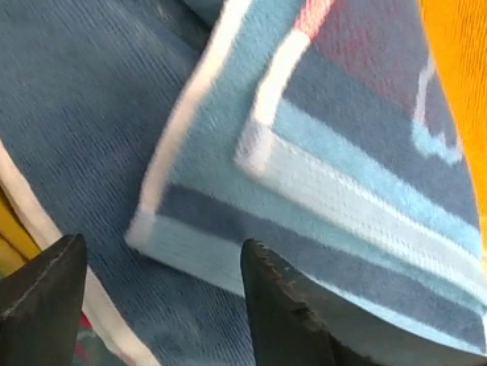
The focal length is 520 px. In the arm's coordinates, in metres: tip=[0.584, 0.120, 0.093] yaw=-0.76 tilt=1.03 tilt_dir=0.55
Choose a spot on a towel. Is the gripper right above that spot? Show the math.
Towel: at (342, 172)
Going straight down, the gripper lands at: (163, 256)
Error right in the image ≈ 0.044 m
Error up in the image ≈ 0.024 m
Image right, in the arm's axes = (cos(yaw), sin(yaw)) = (cos(-0.76), sin(-0.76)) = (0.725, -0.689)
Image up, in the arm's axes = (-sin(yaw), cos(yaw)) = (0.689, 0.725)
Move = error right × image right + error up × image up = 0.044 × (0.725, -0.689) + 0.024 × (0.689, 0.725) = (0.048, -0.013) m
Target = tip + move = (0.584, 0.120) + (0.048, -0.013) = (0.632, 0.107) m
Distance to move = √(0.048² + (-0.013)²) = 0.050 m
Lined up (within 0.02 m)? 0.050 ≥ 0.02, so no
